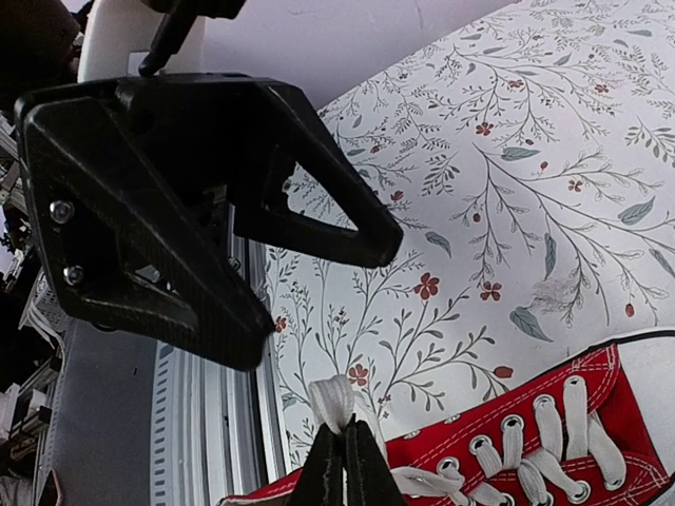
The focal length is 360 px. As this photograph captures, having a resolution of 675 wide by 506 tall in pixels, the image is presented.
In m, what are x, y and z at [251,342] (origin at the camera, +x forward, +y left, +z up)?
(0.065, 0.017, -0.017)

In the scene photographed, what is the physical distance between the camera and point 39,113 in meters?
0.061

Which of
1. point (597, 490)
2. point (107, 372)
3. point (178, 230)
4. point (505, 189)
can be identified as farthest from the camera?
point (107, 372)

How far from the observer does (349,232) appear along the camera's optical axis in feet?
0.404

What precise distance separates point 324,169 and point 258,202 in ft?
0.122

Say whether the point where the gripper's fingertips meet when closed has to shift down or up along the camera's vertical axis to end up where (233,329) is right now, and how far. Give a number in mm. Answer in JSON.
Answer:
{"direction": "up", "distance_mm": 37}

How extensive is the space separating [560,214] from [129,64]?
0.256 meters

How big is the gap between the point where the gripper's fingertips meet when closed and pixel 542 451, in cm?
8.8

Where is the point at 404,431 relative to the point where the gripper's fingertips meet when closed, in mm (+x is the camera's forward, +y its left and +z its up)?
(101, -37, -55)

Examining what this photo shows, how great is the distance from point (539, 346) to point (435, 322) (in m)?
0.070

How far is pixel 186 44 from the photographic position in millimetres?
110

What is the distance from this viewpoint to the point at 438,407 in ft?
0.632

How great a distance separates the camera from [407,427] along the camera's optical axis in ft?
0.640

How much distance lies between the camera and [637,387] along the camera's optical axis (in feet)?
0.347

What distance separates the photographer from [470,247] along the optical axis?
0.242m

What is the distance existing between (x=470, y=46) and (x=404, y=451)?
1.487 feet

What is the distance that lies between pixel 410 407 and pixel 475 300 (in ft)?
0.257

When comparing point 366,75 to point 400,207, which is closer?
point 400,207

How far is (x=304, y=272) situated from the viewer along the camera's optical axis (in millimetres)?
316

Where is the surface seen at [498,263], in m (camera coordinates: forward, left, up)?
(0.224, -0.106, -0.008)

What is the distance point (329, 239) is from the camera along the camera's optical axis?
127 millimetres

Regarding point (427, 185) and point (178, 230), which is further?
point (427, 185)

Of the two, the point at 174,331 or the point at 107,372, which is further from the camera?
the point at 107,372

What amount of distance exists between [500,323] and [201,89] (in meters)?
0.198

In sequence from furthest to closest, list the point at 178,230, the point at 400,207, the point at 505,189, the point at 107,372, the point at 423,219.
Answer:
the point at 107,372 → the point at 400,207 → the point at 423,219 → the point at 505,189 → the point at 178,230

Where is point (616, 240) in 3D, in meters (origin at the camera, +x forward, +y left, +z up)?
(0.182, -0.176, 0.006)

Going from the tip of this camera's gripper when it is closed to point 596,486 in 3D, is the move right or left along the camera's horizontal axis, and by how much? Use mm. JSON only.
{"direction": "right", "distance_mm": 99}
